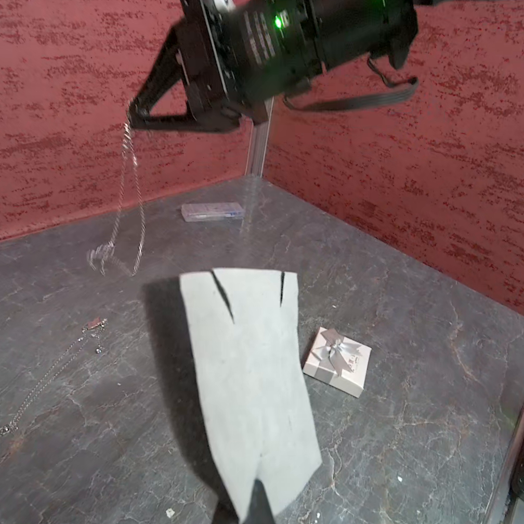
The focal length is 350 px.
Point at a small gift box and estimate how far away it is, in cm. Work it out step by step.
Pixel: (337, 356)
Opposite edges: (311, 348), (366, 372)
Size in the image = √((366 − 311)² + (372 − 348)²) = 60 px
True size ≈ 7.4 cm
Distance = focal length × true size ÷ size in the image = 350 × 7.4 ÷ 60 = 43.2 cm
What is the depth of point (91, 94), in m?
0.583
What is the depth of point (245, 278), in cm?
9.3
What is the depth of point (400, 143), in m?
0.709
